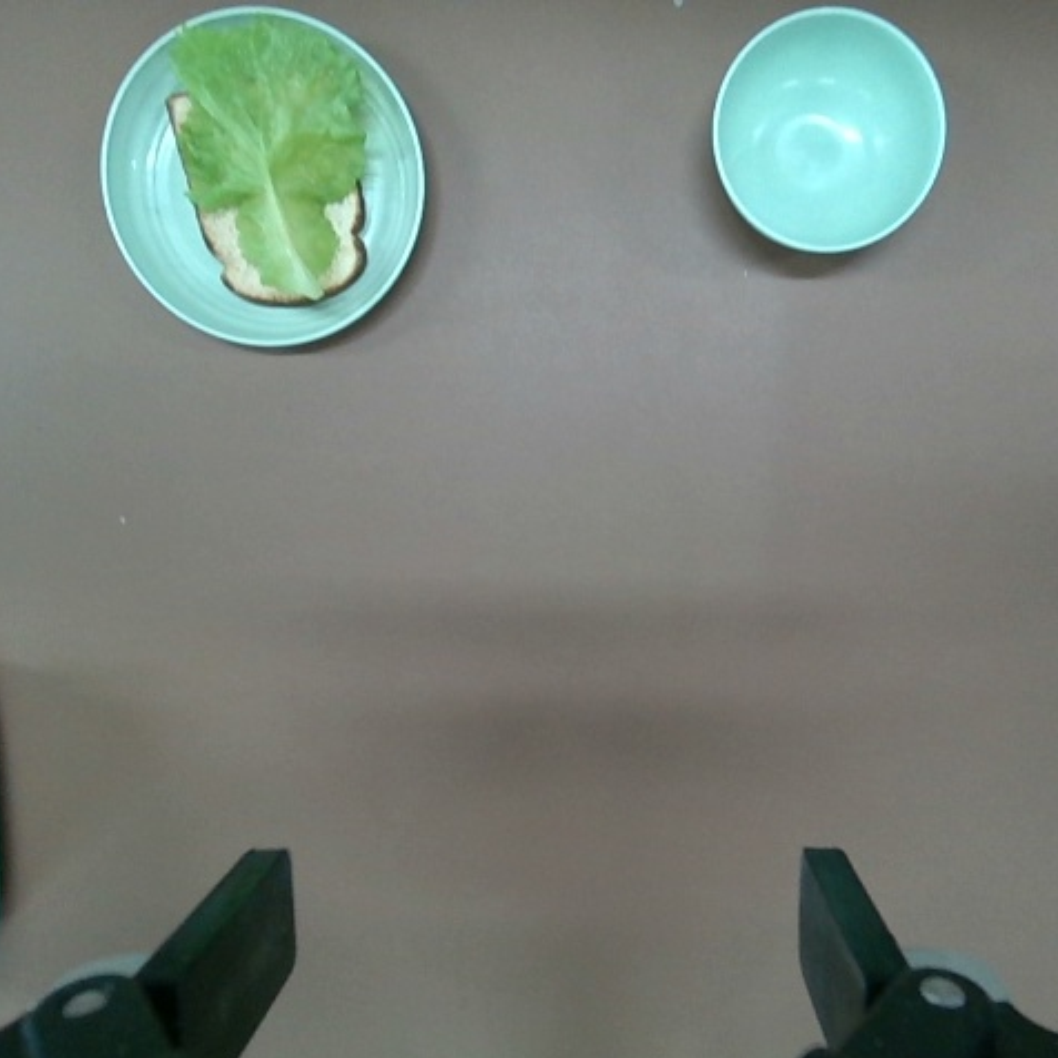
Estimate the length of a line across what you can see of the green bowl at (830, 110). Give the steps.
Physical span ≈ 13.6 cm
Edge pixels: (714, 130), (945, 130)
Apparent span = 945 - 714 = 231 px
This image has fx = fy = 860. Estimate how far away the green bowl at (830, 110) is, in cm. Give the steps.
Depth = focal length · physical span / apparent span = 860 · 13.6 / 231 = 50.6 cm
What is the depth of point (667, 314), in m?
0.560
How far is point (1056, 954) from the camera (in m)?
0.613
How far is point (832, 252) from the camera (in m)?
0.555
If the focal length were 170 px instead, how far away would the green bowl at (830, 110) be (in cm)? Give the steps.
Depth = focal length · physical span / apparent span = 170 · 13.6 / 231 = 10.0 cm
